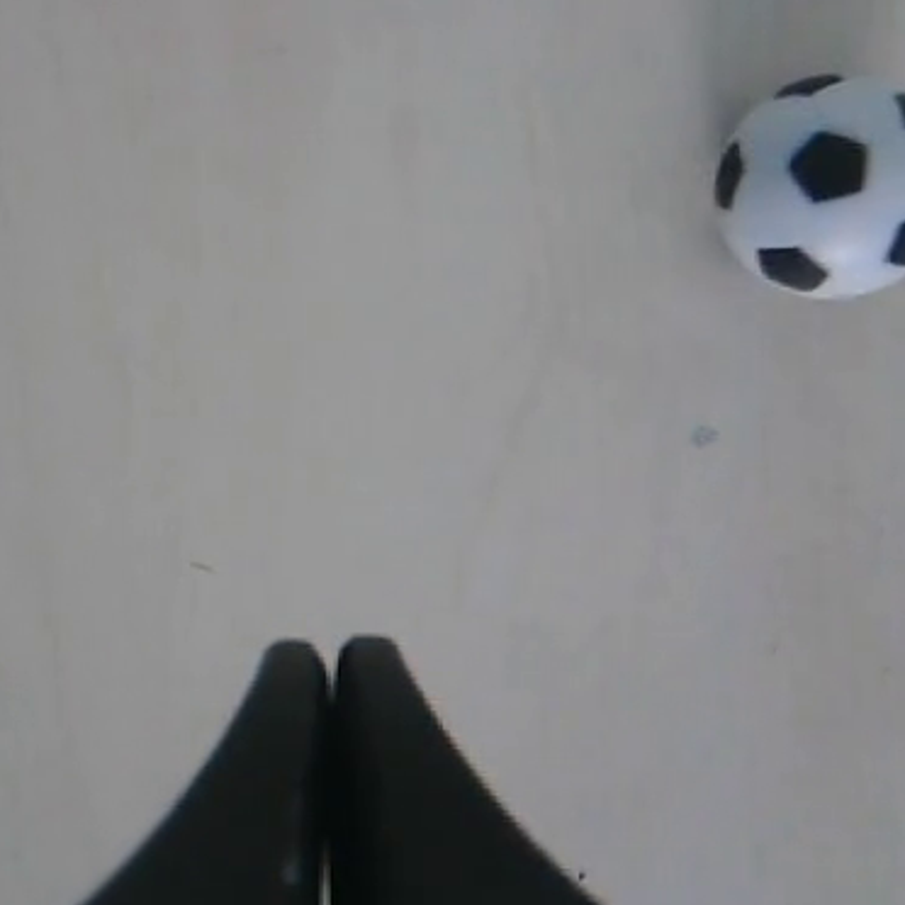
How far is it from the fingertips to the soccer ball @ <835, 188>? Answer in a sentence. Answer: The gap between the jaw tips and the soccer ball @ <835, 188> is about 4.5in.
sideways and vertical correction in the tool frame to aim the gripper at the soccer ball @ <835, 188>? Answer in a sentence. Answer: The in-plane displacement from the gripper axis to the soccer ball @ <835, 188> amounts to 3.0in to the right and 1.6in up.
